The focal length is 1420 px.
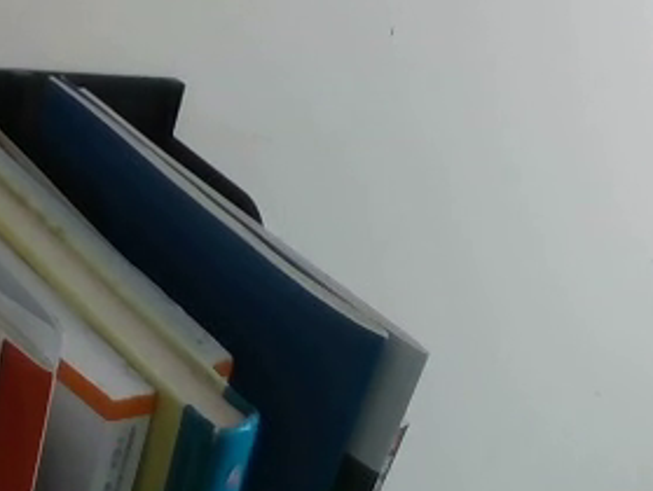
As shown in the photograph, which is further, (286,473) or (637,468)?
(637,468)

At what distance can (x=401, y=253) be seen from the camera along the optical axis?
0.82m

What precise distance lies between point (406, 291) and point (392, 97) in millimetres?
134

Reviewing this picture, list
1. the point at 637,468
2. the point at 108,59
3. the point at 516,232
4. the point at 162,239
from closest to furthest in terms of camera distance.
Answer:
the point at 162,239 → the point at 108,59 → the point at 516,232 → the point at 637,468

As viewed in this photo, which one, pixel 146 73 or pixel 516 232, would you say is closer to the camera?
pixel 146 73

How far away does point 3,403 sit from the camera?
1.227 ft

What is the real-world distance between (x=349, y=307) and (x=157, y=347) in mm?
68

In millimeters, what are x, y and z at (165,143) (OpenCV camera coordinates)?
(-76, -48, 669)

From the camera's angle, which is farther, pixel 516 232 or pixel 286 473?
pixel 516 232

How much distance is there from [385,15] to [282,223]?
122 mm

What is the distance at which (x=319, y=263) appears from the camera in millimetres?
787

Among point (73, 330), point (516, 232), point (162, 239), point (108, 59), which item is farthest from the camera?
point (516, 232)

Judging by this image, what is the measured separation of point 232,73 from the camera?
0.69m

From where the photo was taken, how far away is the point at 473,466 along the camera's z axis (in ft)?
3.15

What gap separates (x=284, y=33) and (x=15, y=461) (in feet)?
1.18

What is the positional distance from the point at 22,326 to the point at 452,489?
2.033 feet

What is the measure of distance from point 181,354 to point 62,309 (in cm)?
4.2

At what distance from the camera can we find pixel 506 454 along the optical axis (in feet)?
3.19

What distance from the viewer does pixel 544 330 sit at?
36.45 inches

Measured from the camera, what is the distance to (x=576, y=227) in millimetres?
889

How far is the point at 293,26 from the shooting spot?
69.5cm

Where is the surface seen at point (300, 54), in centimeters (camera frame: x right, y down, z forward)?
(-1.3, -9.5, 70.7)

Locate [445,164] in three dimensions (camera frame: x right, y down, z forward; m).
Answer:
(0.066, -0.045, 0.800)
